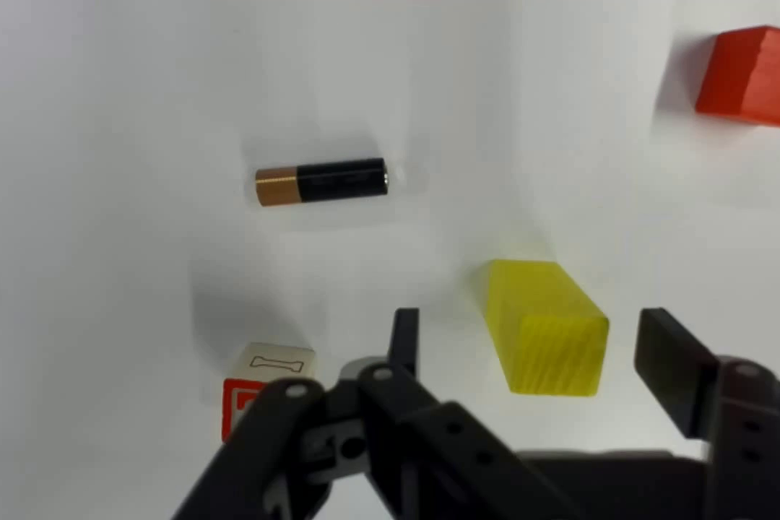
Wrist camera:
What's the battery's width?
1.3cm

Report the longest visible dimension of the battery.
4.6cm

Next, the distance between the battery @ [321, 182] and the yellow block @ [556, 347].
9.7cm

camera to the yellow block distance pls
15.8cm

